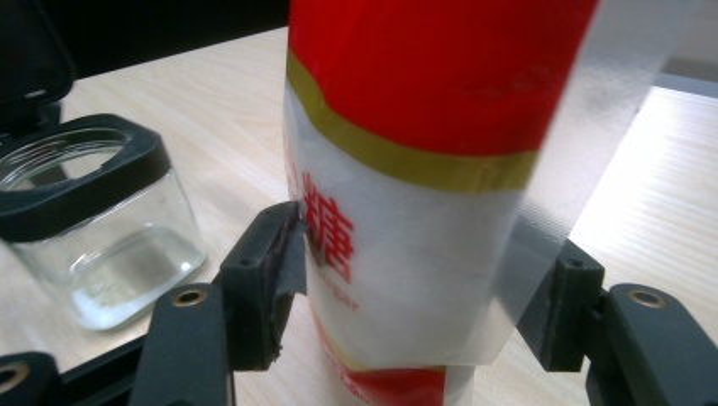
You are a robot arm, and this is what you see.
Q: I want to know how far the surface at (248, 349) is from the camera. Use a full sentence.
A: In camera coordinates, the surface at (248, 349) has a depth of 7.2 cm.
Q: If I drew a straight line from the surface at (38, 327) to the surface at (248, 349), how long would it be? Use a full sentence.
A: Measured point to point, the surface at (38, 327) and the surface at (248, 349) are 19.5 cm apart.
Q: Which is at a greater distance from the camera, the surface at (237, 235) or the surface at (115, 132)? Use a full sentence.
A: Of the surface at (237, 235) and the surface at (115, 132), the one sitting further away is the surface at (237, 235).
Q: Could you work out the distance between the surface at (115, 132) and the surface at (237, 235)? Use a full sentence.
A: In the real scene, the surface at (115, 132) and the surface at (237, 235) are separated by 9.2 cm, point to point.
Q: What's the camera depth reading for the surface at (644, 163)? Use a full sentence.
A: From the lens, the surface at (644, 163) is about 28.2 cm away.
Q: How far away from the viewer does the surface at (187, 257) sit? Use a full sentence.
A: The camera sees the surface at (187, 257) at a depth of 20.6 cm.
